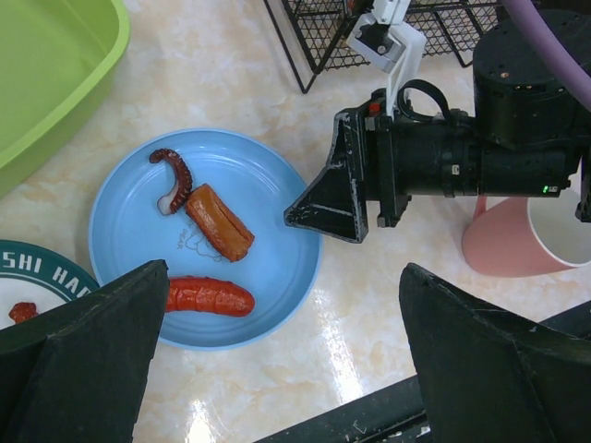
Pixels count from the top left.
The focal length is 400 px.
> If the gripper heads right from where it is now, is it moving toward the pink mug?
yep
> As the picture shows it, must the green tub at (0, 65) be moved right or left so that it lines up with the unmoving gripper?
right
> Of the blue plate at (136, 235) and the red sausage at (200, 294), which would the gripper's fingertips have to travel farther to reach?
the blue plate
